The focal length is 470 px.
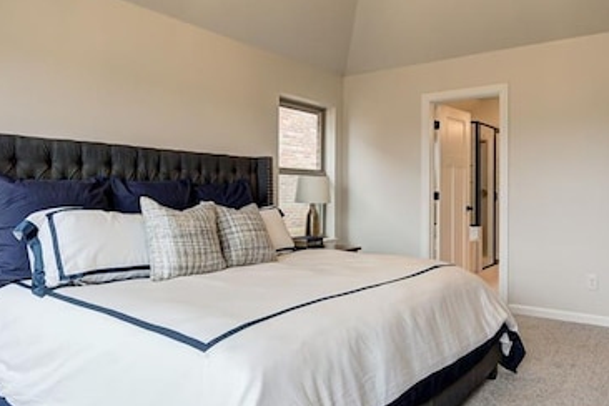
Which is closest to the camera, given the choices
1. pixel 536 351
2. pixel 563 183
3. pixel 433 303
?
pixel 433 303

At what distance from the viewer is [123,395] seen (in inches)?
58.0

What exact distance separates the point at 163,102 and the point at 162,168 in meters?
0.55

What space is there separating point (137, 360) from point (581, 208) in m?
3.72

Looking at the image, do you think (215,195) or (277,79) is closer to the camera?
(215,195)

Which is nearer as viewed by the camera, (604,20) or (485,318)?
(485,318)

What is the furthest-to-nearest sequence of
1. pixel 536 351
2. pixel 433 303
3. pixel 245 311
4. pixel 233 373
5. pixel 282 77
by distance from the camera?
pixel 282 77
pixel 536 351
pixel 433 303
pixel 245 311
pixel 233 373

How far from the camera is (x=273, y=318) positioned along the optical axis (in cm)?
156

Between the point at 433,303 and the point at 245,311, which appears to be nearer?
the point at 245,311

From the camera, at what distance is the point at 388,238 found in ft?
16.3

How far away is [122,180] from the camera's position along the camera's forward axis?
10.5ft

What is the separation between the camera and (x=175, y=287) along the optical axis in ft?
7.05

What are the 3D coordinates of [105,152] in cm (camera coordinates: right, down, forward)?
(-126, -33, 322)

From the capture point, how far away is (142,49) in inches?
139

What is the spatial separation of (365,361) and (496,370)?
152cm

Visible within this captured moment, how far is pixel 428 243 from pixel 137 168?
2.83 meters

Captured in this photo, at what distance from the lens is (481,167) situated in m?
6.62

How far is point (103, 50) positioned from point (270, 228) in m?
1.63

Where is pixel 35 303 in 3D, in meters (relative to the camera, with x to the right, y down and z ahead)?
(-1.08, 0.41, 2.08)

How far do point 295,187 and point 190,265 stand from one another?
7.92 ft

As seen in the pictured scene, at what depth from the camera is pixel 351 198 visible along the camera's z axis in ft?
17.2

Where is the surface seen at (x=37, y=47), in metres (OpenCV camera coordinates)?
(-1.58, -0.93, 3.06)

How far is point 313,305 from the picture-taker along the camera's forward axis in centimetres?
173
